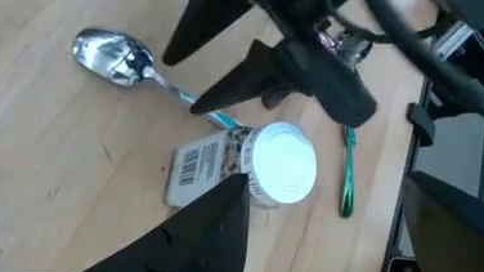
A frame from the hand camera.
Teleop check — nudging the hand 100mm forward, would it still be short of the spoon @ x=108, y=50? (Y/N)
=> Y.
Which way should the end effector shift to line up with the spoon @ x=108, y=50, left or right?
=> Left.
